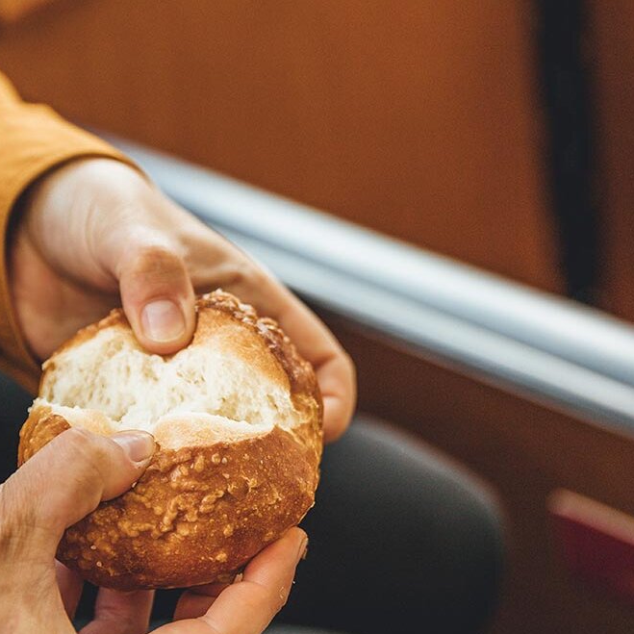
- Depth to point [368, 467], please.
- 74.6 cm
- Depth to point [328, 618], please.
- 71.6 cm
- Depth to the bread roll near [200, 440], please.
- 52.3 cm
